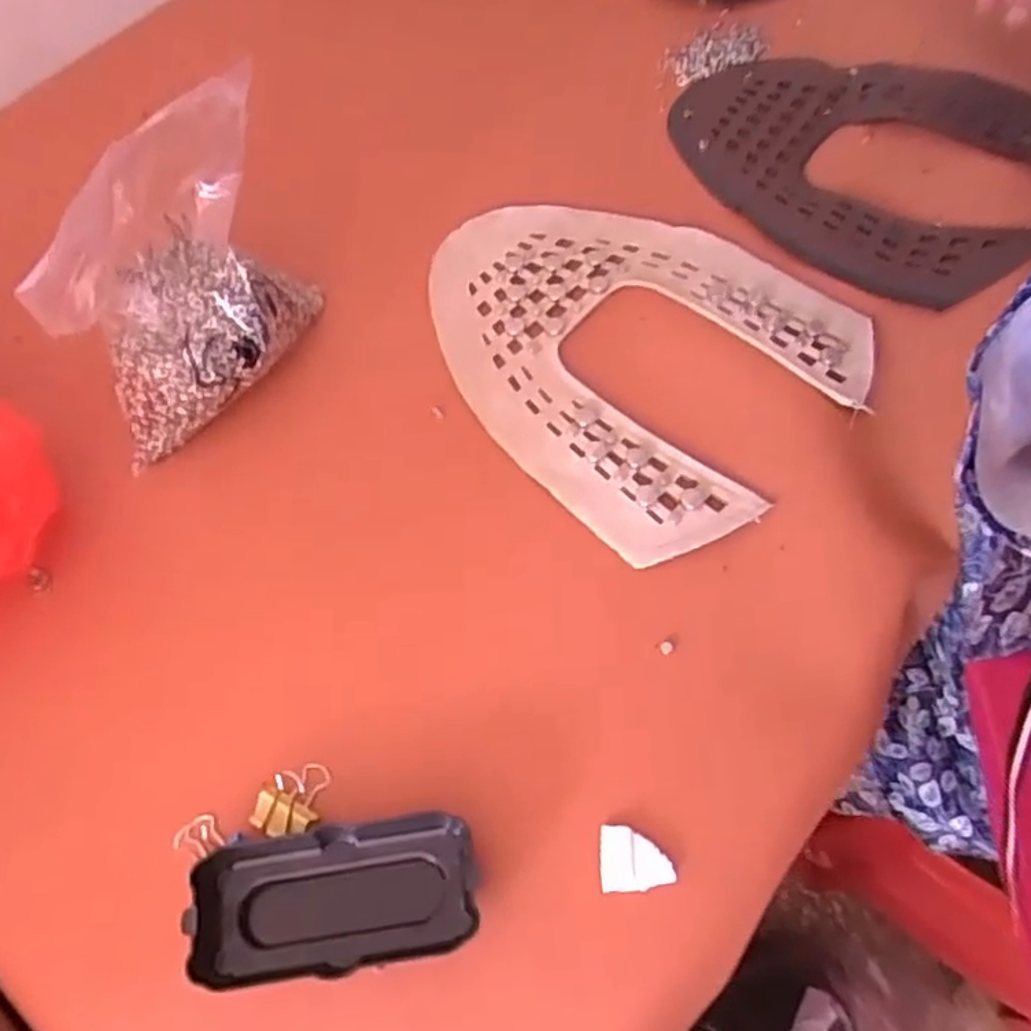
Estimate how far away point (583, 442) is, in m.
0.458
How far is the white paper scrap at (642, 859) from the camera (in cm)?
33.9
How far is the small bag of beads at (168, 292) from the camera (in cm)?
41.7
